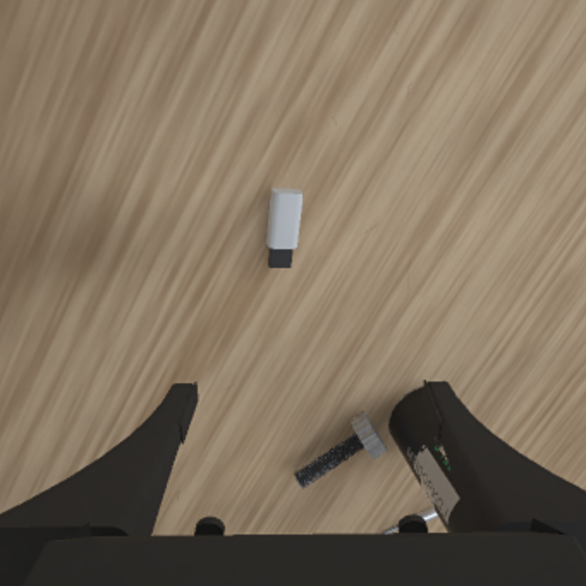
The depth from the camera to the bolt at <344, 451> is 12.5 inches.
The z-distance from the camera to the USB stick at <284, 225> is 9.6 inches.
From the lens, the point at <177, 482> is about 12.5 inches away.
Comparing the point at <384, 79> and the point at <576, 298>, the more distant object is the point at <576, 298>.
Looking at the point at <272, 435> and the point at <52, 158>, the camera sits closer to the point at <52, 158>.
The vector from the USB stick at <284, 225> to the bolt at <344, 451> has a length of 6.2 inches.
